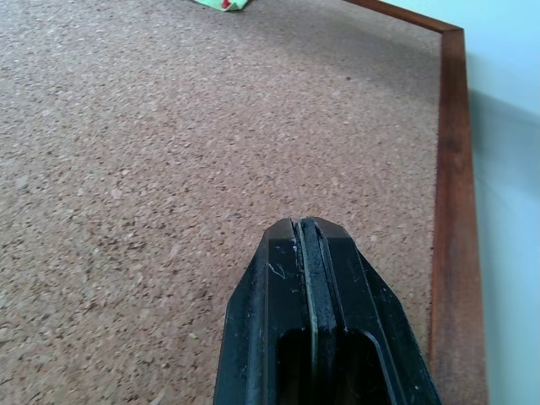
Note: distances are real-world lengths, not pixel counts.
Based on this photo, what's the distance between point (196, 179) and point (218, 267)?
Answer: Around 3.9 cm.
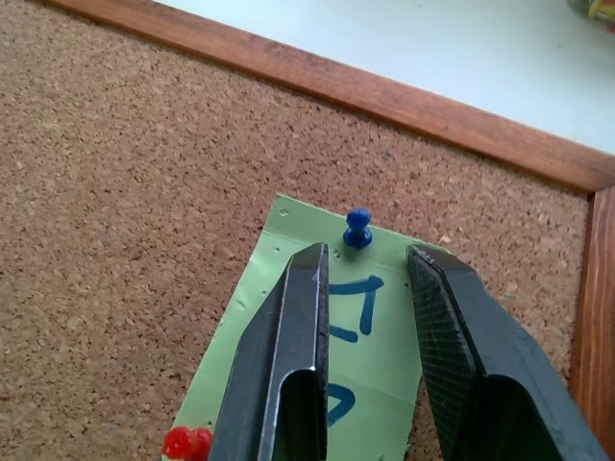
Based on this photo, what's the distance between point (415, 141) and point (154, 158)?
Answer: Around 8.3 cm.
